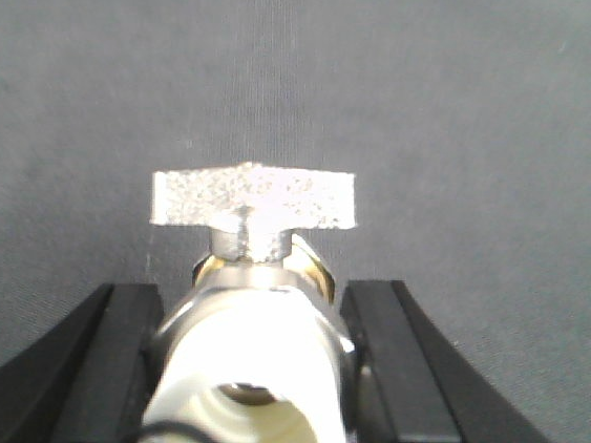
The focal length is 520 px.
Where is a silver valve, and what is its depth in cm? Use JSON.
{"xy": [251, 204], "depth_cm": 11.5}
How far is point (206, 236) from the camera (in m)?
0.33
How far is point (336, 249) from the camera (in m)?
0.33
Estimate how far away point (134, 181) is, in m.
0.34
